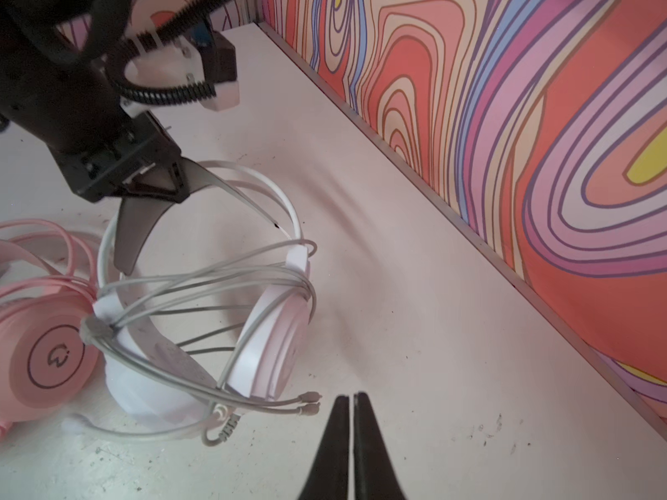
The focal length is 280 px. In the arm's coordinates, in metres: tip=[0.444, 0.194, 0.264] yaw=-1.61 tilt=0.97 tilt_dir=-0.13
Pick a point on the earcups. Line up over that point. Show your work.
Earcups: at (262, 343)
Going straight down, the gripper lands at: (318, 410)
Gap right in the picture ≈ -0.046 m
Gap up in the picture ≈ 0.037 m
Picture right, in the arm's axes = (cos(yaw), sin(yaw)) = (cos(-1.61), sin(-1.61)) = (-0.039, -0.999)
Picture up, in the arm's axes = (-sin(yaw), cos(yaw)) = (0.999, -0.039)
Move = gap right × picture right + gap up × picture up = -0.046 × (-0.039, -0.999) + 0.037 × (0.999, -0.039) = (0.039, 0.045) m
Goal = tip + move = (0.444, 0.194) + (0.039, 0.045) = (0.483, 0.239) m
Length of the move = √(0.039² + 0.045²) = 0.060 m
Lined up to begin with (within 0.02 m)? 0.060 ≥ 0.02, so no
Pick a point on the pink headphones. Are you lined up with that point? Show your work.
Pink headphones: at (33, 359)
Going straight down, the gripper lands at: (318, 410)
Gap right in the picture ≈ -0.248 m
Gap up in the picture ≈ 0.036 m
Picture right, in the arm's axes = (cos(yaw), sin(yaw)) = (cos(-1.61), sin(-1.61)) = (-0.039, -0.999)
Picture up, in the arm's axes = (-sin(yaw), cos(yaw)) = (0.999, -0.039)
Move = gap right × picture right + gap up × picture up = -0.248 × (-0.039, -0.999) + 0.036 × (0.999, -0.039) = (0.046, 0.246) m
Goal = tip + move = (0.444, 0.194) + (0.046, 0.246) = (0.490, 0.440) m
Length of the move = √(0.046² + 0.246²) = 0.250 m
Lined up (within 0.02 m)? 0.250 ≥ 0.02, so no
